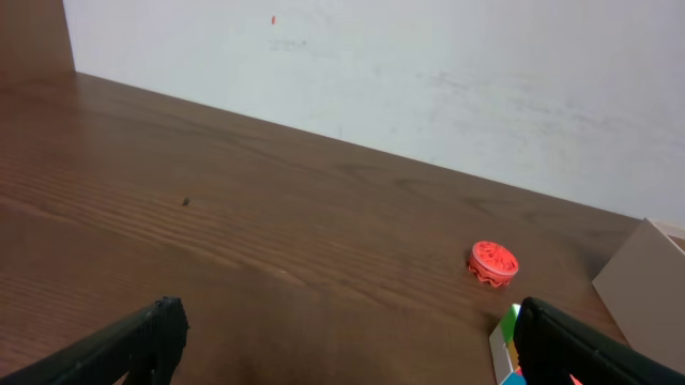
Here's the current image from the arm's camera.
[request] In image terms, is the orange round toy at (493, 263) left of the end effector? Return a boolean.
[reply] False
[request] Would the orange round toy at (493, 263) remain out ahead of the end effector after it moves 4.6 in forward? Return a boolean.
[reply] True
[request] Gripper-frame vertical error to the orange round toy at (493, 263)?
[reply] Down 6.3 in
